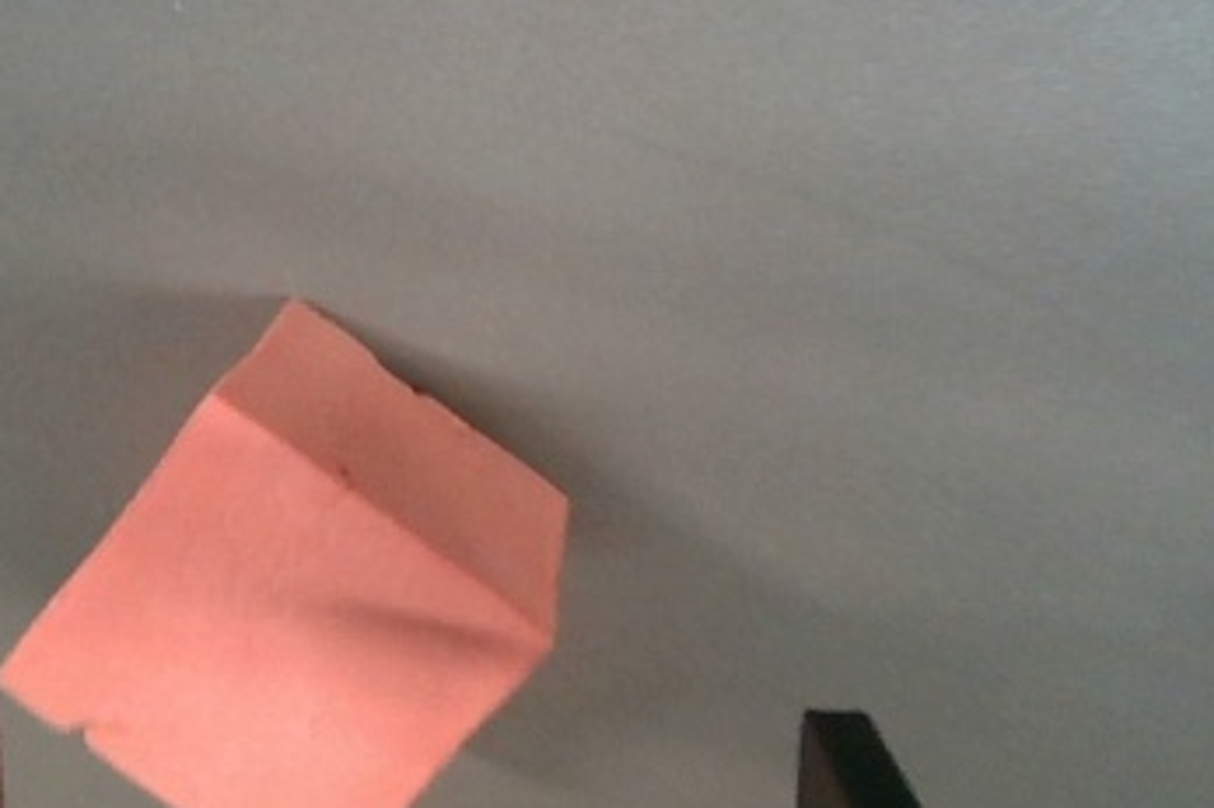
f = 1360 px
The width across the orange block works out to 6.0 cm.
